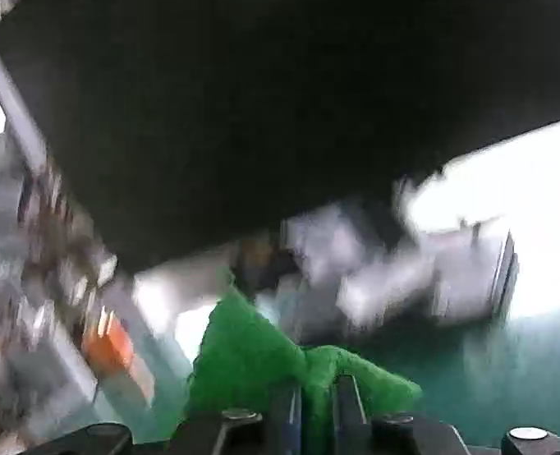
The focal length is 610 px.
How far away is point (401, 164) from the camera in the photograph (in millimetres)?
449

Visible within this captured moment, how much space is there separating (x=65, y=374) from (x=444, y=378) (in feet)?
1.537

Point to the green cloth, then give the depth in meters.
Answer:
(256, 354), 0.136 meters

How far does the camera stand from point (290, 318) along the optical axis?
59.6 cm

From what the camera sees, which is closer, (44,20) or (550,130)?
(550,130)

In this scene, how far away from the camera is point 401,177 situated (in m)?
0.453

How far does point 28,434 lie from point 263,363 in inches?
22.77

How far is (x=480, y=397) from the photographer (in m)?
0.337

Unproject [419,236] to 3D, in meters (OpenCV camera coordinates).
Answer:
(0.136, 0.009, 0.590)

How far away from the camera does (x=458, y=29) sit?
15.14 inches

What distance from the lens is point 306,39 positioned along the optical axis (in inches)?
17.18

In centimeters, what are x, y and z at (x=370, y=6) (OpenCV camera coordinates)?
(6.1, -15.4, 40.4)

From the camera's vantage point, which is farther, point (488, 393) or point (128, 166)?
point (128, 166)

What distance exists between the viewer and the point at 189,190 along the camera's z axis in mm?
545

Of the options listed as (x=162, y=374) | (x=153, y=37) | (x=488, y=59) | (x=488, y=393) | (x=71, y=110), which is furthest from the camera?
(x=162, y=374)

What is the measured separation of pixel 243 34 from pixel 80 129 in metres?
0.206

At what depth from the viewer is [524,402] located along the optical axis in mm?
312

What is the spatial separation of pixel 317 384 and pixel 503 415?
0.224 meters
